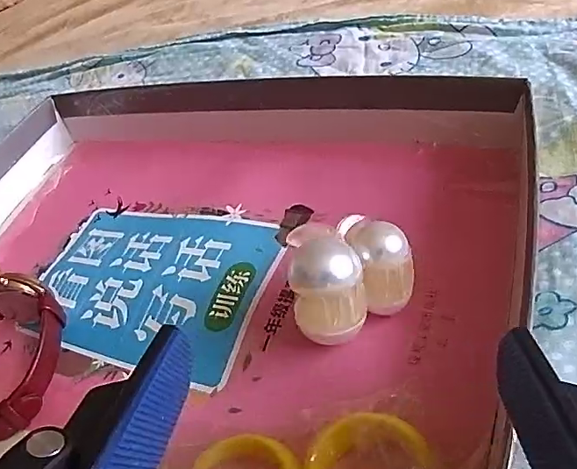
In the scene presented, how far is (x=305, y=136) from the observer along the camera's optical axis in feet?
0.901

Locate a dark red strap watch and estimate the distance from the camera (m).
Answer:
(11,365), 0.219 m

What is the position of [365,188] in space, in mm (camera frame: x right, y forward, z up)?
(35, 241, 21)

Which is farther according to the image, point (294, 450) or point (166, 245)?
point (166, 245)

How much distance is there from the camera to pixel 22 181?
0.319m

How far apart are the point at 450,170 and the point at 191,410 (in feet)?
0.496

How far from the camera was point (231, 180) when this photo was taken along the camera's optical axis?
27.1 cm

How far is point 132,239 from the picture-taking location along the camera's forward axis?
0.840ft

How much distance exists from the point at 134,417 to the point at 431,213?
0.539 feet

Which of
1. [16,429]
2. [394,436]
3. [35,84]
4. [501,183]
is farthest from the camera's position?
[35,84]

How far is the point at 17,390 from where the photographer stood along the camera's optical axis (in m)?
0.189

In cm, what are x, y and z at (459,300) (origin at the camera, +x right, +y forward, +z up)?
(6.1, 18.6, -2.4)

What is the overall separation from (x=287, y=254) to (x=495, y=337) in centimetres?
9.2

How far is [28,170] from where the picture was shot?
12.68 inches

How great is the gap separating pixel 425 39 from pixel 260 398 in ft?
0.824

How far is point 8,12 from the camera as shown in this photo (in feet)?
2.491

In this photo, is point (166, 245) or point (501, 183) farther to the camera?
point (166, 245)

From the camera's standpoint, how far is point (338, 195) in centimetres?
24.3

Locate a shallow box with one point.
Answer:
[524,185]
